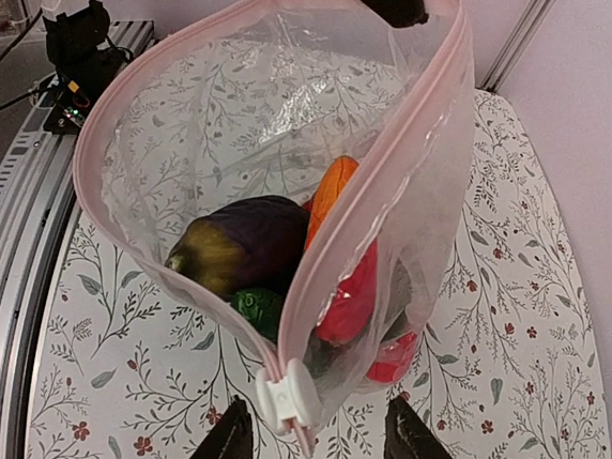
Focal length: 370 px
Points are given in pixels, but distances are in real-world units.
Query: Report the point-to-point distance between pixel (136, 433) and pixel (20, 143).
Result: Around 41.5 cm.
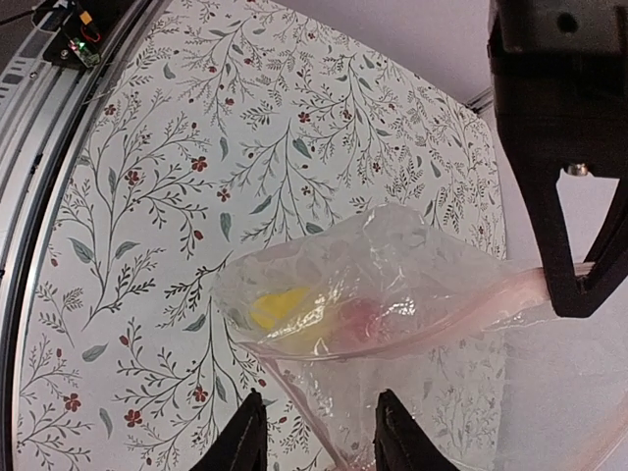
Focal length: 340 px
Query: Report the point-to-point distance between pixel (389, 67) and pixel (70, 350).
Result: Around 64.9 cm.
